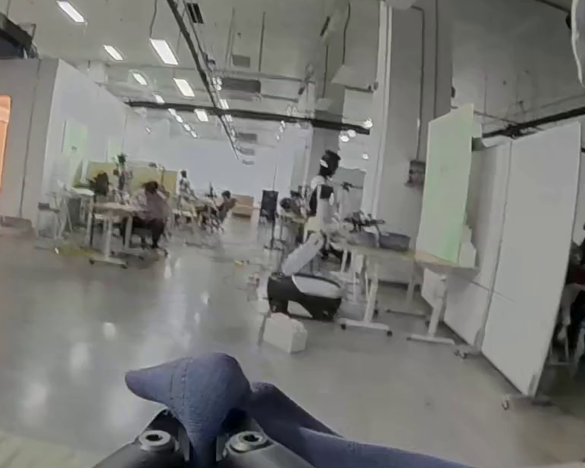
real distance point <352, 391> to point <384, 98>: 15.1 ft
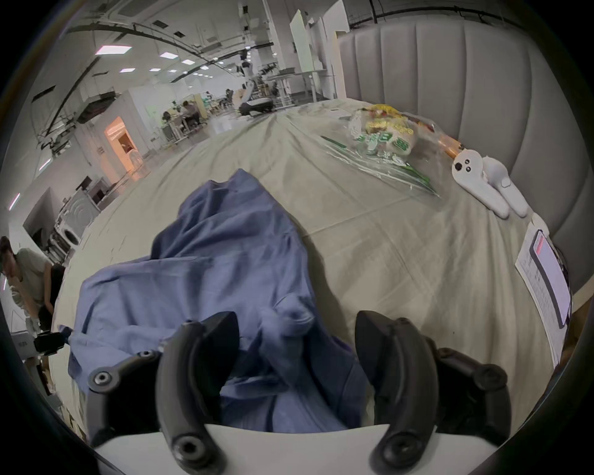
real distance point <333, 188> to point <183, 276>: 0.8 ft
